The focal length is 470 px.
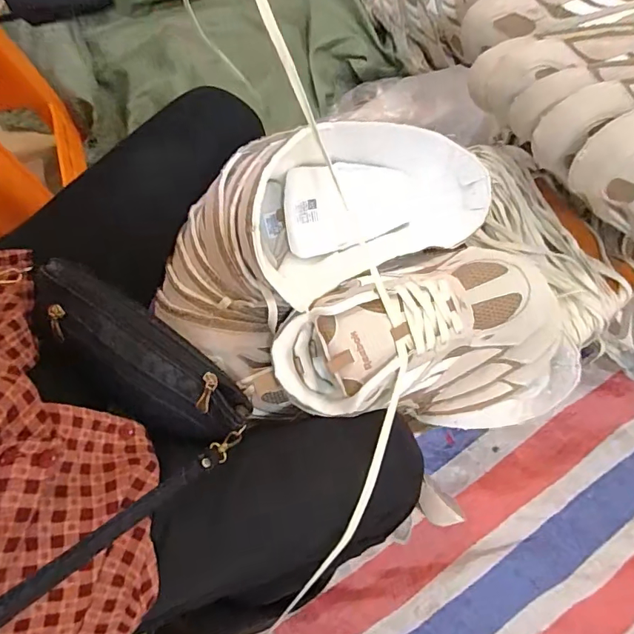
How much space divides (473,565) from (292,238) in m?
0.600

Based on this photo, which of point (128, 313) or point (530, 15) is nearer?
point (128, 313)

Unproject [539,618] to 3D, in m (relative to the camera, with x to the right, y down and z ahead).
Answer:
(0.335, 0.453, 0.702)

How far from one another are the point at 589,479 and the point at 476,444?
0.616ft

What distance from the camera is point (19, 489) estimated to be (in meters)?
0.300

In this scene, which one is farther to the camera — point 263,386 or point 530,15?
point 530,15

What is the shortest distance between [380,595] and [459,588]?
0.399ft

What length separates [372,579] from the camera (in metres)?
0.714

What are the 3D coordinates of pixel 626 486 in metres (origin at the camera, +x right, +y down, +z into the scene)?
(0.515, 0.282, 0.774)

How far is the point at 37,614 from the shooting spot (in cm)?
31.9

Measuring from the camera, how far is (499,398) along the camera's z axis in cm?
45.8

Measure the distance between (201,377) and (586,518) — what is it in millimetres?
706

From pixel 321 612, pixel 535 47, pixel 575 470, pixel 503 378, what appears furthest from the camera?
pixel 575 470

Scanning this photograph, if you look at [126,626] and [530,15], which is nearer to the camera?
[126,626]

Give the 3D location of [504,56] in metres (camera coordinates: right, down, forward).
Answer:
(0.206, -0.287, 0.513)

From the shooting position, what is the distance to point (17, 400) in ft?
0.995

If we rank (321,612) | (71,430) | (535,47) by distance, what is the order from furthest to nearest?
(321,612) > (535,47) > (71,430)

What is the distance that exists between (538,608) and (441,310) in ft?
1.927

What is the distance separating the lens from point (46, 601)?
1.064ft

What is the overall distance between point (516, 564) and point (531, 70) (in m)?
0.691

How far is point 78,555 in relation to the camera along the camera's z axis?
256mm

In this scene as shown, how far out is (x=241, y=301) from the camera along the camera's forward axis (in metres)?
0.440

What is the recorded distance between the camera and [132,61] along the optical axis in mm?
900
